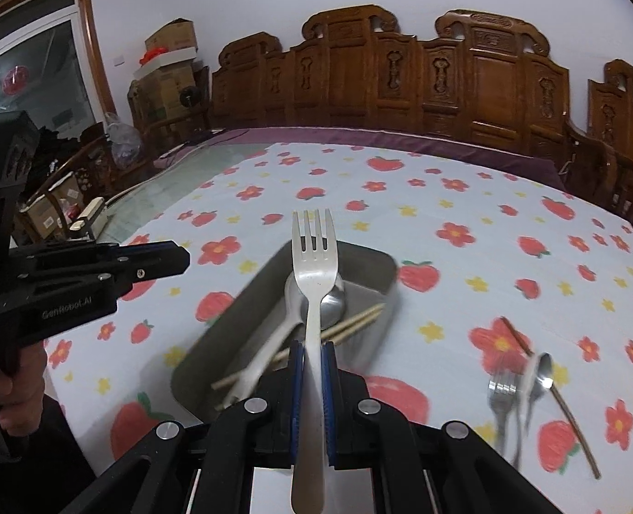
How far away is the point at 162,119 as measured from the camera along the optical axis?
1573 millimetres

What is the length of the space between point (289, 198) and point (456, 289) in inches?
12.94

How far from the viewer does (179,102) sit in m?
1.59

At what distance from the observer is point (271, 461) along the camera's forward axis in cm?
6.1

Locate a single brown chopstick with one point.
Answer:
(571,421)

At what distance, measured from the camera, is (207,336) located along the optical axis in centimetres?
21.9

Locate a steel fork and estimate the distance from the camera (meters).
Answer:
(502,385), 0.192 meters

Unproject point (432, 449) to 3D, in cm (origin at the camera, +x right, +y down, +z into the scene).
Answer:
(3.4, 5.3, 6.2)

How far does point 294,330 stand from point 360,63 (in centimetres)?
137.4

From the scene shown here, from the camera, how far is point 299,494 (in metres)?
0.07

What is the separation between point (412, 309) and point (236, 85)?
1.87 meters

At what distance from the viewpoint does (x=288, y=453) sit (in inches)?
2.43

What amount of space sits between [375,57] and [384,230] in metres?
1.18

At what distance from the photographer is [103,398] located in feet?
0.73

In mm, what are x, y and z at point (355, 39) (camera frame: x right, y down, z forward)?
(197, -1089, 1092)

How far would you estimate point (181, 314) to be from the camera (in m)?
0.31

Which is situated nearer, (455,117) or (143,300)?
(143,300)

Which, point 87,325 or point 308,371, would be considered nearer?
point 308,371

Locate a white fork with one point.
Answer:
(313, 265)
